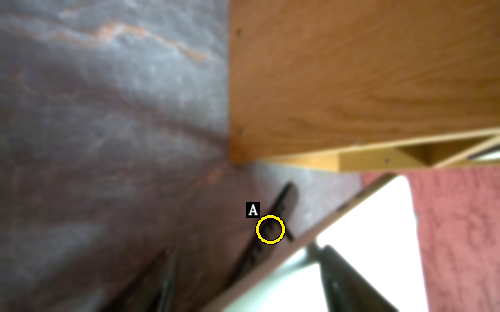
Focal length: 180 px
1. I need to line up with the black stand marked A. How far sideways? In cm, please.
right by 2.6 centimetres
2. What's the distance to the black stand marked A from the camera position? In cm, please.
20.4 centimetres
